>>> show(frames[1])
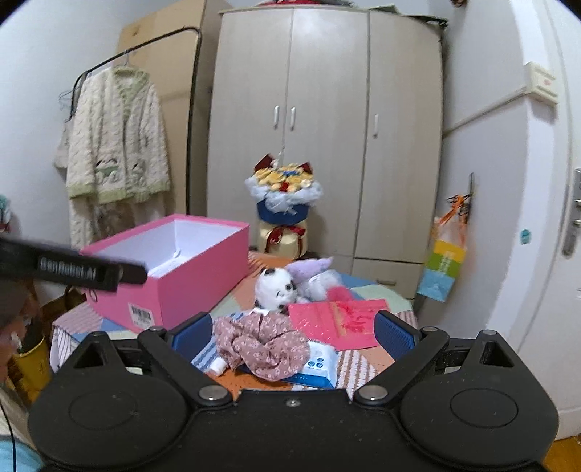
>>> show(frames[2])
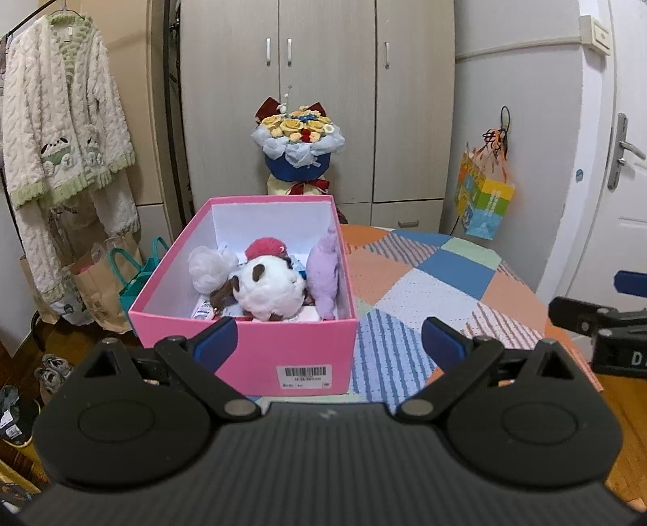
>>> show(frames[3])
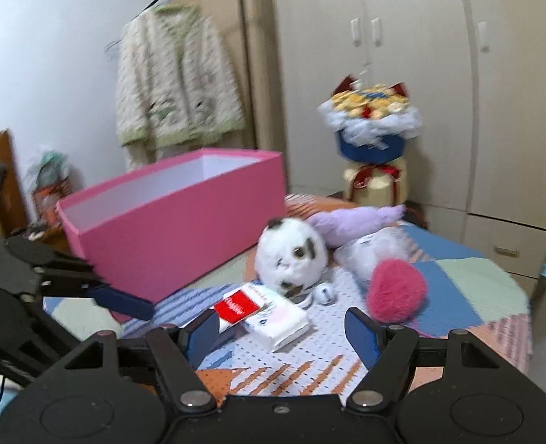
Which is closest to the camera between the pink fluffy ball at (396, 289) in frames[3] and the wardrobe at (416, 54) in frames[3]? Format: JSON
{"answer": "pink fluffy ball"}

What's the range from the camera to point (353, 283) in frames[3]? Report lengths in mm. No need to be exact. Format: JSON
{"answer_mm": 301}

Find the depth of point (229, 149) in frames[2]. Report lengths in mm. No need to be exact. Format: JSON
{"answer_mm": 1021}

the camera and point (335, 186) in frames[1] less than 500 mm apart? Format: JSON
{"answer": false}

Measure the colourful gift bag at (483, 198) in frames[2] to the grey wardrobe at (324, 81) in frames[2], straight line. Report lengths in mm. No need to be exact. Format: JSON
{"answer_mm": 676}

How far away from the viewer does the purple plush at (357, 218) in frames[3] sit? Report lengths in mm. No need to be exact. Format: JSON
{"answer_mm": 309}

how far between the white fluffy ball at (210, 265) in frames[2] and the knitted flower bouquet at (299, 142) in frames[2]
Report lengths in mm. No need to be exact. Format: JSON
{"answer_mm": 534}

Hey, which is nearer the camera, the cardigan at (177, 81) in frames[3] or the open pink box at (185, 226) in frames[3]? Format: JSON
{"answer": "open pink box"}

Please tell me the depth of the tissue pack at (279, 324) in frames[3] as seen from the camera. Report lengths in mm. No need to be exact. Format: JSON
{"answer_mm": 233}

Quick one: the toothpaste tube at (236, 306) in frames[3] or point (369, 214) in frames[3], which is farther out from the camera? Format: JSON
{"answer": "point (369, 214) in frames[3]"}

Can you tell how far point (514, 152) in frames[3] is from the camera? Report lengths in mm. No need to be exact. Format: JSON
{"answer_mm": 668}

